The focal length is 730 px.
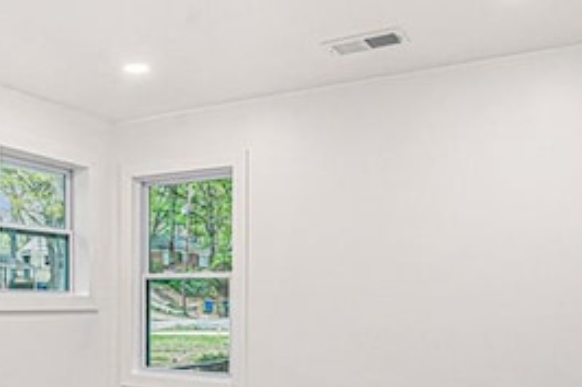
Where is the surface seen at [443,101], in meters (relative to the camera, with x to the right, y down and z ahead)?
(0.78, -0.47, 4.12)

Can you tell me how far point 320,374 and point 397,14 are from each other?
2.04m

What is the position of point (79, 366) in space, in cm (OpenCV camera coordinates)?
(-138, 113, 454)

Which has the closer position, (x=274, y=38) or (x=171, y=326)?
(x=274, y=38)

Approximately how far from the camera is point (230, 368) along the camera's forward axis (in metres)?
4.51

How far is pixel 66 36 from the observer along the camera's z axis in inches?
135

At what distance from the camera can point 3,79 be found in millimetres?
4034

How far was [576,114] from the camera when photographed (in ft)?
12.5

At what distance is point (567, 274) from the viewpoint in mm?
3732

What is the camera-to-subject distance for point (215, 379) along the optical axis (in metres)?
4.60

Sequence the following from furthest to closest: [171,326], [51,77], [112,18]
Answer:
[171,326] → [51,77] → [112,18]

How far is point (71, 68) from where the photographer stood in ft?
12.8

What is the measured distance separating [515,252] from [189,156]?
209 centimetres

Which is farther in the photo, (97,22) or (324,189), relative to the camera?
(324,189)

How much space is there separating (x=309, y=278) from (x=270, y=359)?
0.56 meters

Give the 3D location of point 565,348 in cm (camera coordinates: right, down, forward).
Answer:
(131, 76, 369)

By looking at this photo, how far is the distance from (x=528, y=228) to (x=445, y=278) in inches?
18.8

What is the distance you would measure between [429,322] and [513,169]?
89cm

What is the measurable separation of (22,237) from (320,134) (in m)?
1.92

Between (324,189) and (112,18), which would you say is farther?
(324,189)

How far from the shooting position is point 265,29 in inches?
137

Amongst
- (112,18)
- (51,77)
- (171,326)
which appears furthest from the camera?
(171,326)

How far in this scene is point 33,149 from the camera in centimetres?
431
